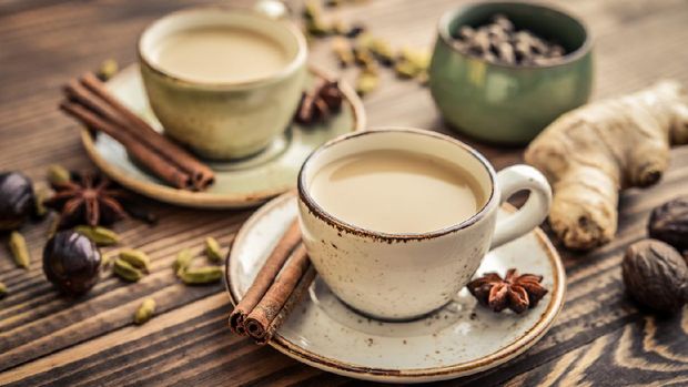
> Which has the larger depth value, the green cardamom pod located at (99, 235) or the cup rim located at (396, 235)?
Looks like the green cardamom pod.
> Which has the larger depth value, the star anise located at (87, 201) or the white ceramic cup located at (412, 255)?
Looks like the star anise.
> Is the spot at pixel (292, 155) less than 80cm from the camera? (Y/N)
Y
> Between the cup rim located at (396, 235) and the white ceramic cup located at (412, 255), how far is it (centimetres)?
The distance is about 1.2cm.
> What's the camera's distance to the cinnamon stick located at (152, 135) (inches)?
Maybe 24.6in.
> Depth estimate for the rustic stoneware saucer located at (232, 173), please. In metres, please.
About 0.622m.
